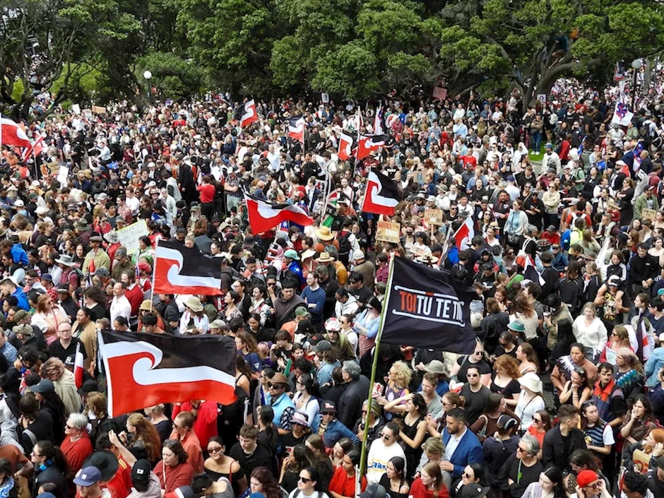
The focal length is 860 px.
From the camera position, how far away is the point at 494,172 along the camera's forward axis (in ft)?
57.1

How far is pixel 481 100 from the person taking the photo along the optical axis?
31.5 meters

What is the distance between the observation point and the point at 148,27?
138 ft

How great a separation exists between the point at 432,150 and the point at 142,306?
11.9 metres

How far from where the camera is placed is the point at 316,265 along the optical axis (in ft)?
39.8

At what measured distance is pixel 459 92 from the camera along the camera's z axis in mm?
31831

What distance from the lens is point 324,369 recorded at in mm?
8721

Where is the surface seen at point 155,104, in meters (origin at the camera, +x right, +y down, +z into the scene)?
(-8.19, -6.73, 39.80)

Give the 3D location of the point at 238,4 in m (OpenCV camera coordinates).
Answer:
(-3.73, -9.74, 34.21)

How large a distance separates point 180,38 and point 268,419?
37011mm

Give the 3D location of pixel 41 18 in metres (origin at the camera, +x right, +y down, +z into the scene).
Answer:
(-12.03, -9.53, 35.46)

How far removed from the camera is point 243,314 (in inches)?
427

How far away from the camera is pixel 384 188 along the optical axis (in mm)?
13634

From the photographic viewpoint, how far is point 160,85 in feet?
129

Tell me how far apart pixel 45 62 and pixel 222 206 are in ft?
79.6

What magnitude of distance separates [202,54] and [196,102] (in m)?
2.06

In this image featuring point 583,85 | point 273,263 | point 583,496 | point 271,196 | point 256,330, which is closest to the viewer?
point 583,496

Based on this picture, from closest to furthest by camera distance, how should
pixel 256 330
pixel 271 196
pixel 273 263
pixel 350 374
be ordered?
pixel 350 374
pixel 256 330
pixel 273 263
pixel 271 196

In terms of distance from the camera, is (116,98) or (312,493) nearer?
(312,493)

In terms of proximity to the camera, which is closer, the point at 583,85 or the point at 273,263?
the point at 273,263

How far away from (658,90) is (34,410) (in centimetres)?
3751

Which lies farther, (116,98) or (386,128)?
(116,98)

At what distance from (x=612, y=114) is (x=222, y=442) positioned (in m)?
21.0
